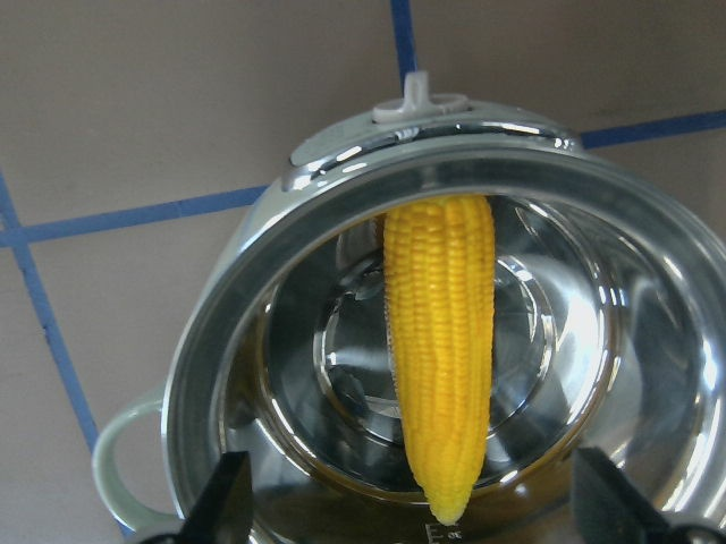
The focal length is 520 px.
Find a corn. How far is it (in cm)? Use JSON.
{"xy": [437, 238], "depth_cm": 22.1}
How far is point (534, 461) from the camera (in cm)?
28.8
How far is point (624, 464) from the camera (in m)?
0.256
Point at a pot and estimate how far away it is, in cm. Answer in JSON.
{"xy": [610, 286], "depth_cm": 25.0}
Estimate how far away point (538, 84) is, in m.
0.292
